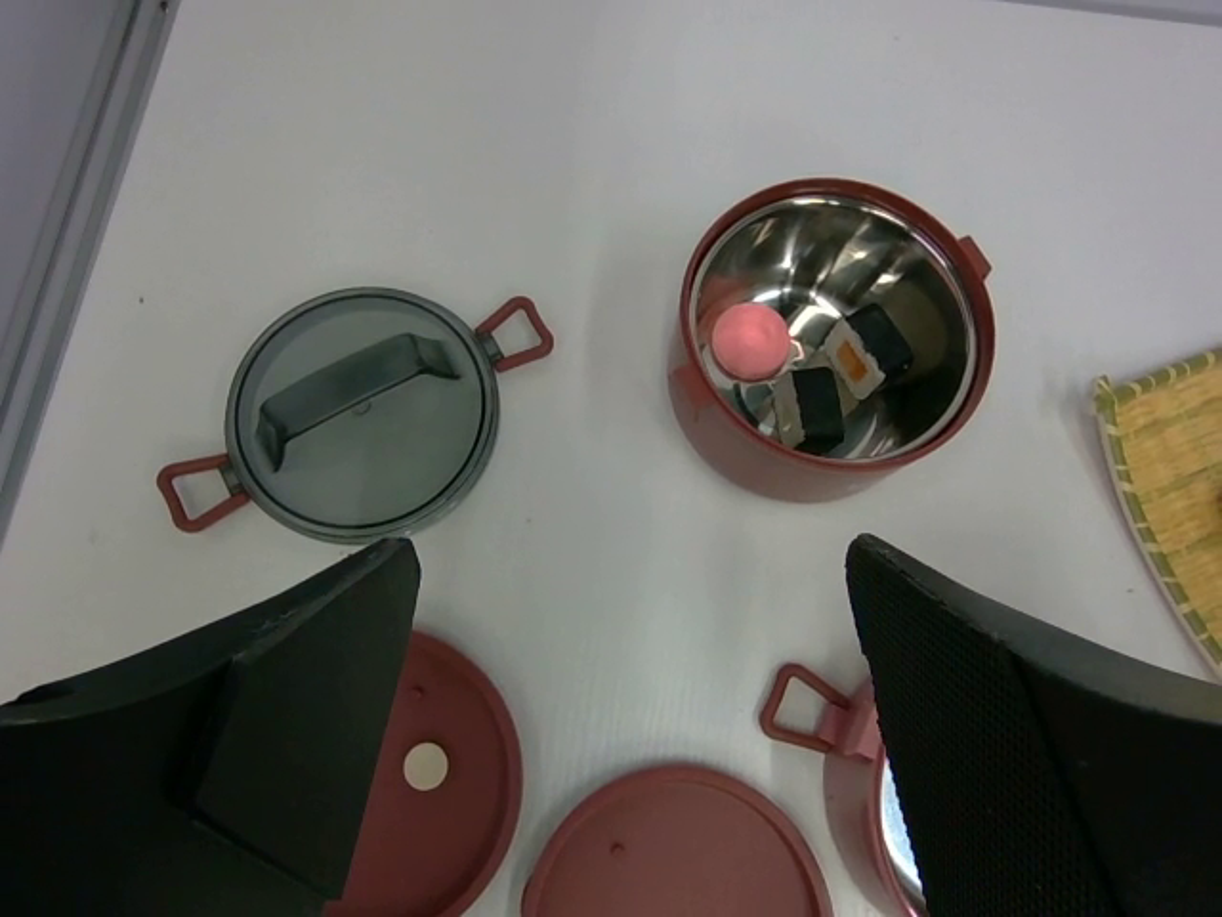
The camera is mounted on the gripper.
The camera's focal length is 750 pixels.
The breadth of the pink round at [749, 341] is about 0.046 m.
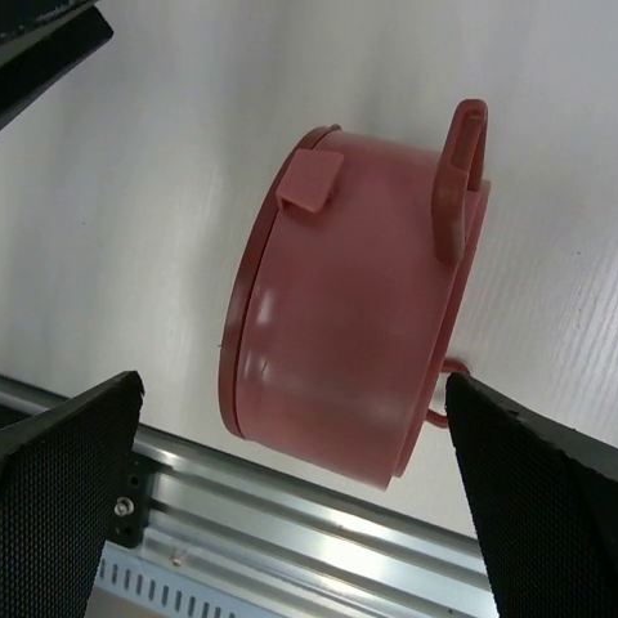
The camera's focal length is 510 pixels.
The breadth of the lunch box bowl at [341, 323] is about 0.074 m.
